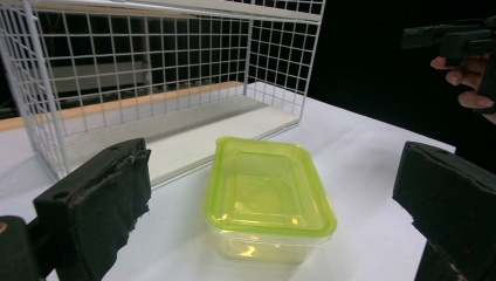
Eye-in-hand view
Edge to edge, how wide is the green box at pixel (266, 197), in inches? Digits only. 4.4
